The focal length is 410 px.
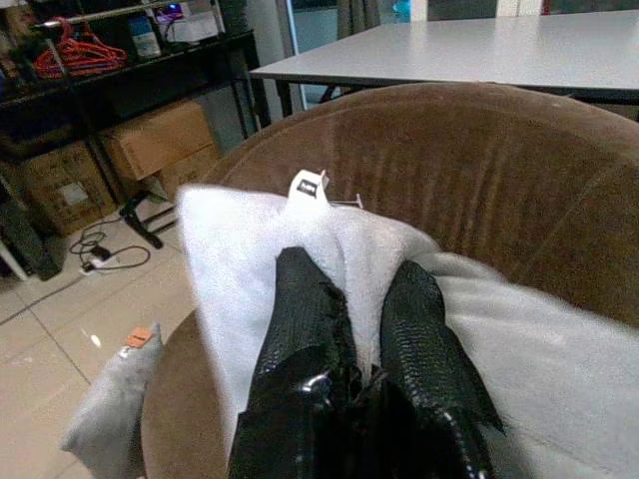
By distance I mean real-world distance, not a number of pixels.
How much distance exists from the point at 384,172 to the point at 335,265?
2.169 feet

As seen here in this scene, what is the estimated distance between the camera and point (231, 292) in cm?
11.4

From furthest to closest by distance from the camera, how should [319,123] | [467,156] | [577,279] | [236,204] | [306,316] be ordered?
1. [319,123]
2. [467,156]
3. [577,279]
4. [236,204]
5. [306,316]

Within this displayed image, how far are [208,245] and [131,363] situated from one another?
0.774 m

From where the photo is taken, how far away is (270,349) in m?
0.065

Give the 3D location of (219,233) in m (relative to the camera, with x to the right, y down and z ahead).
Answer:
(-0.030, -0.001, 0.123)

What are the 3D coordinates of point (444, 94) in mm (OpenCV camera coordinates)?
(212, -241, 690)

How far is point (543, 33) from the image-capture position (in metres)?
0.965

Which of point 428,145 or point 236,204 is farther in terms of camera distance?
point 428,145

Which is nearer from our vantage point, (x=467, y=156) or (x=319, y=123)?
(x=467, y=156)

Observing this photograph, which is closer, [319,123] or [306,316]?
[306,316]

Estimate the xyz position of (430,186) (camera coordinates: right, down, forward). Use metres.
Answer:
(0.182, -0.082, 0.668)

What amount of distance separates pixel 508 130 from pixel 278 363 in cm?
63.1

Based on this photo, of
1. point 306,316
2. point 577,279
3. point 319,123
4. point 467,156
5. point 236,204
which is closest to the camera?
point 306,316

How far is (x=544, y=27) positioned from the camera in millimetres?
1021

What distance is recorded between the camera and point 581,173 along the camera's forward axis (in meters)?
0.512

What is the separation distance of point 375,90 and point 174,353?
63.2 cm

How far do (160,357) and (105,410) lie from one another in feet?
0.397

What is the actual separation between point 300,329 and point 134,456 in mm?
838

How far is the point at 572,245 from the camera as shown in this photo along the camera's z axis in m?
0.500

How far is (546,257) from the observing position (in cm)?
53.3

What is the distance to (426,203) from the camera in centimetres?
67.6

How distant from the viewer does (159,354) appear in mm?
811
